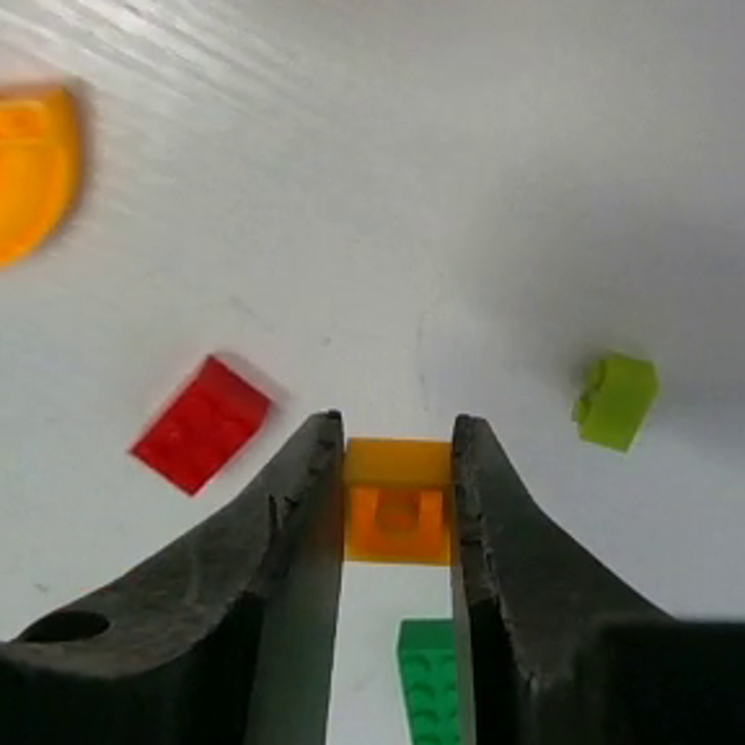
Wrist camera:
Would you say the green brick at (624,384) is wider than 0.03 m?
Options: No | Yes

No

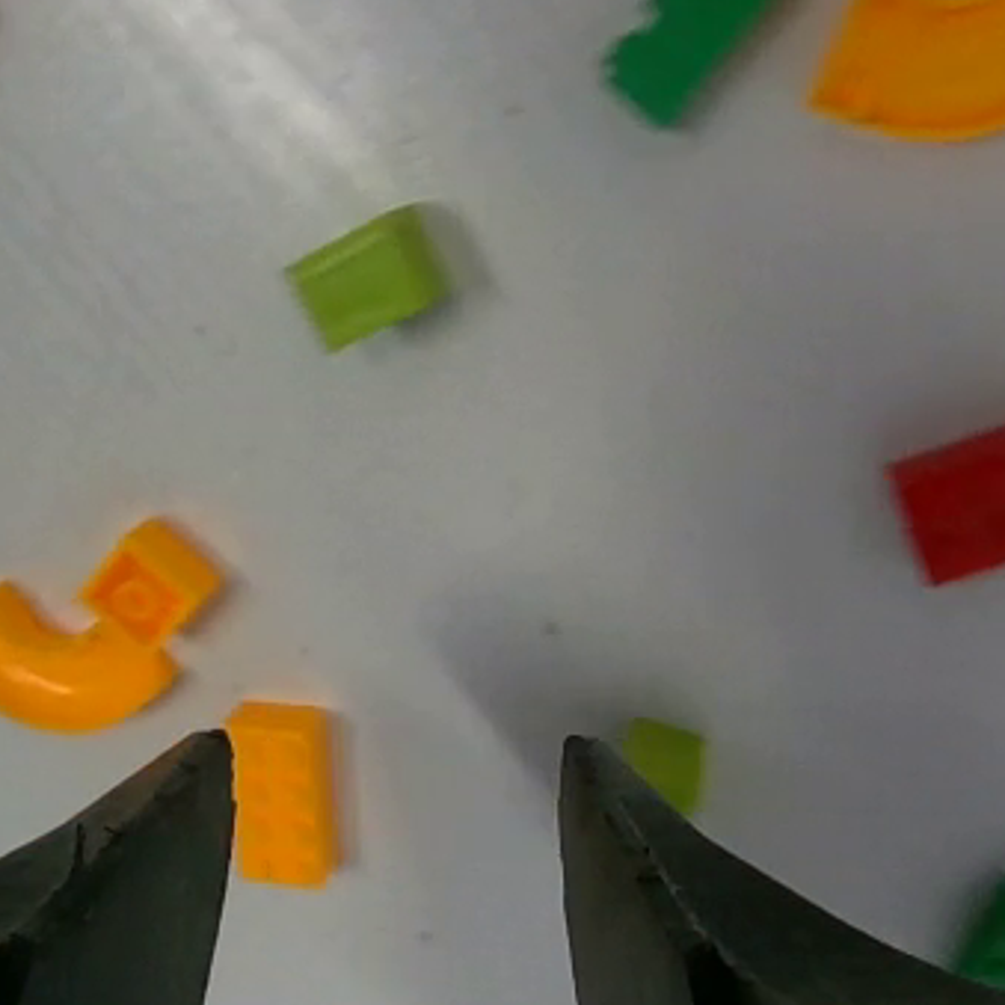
Would you say the orange square brick at (155,579) is wider than 0.04 m?
Options: No | Yes

No

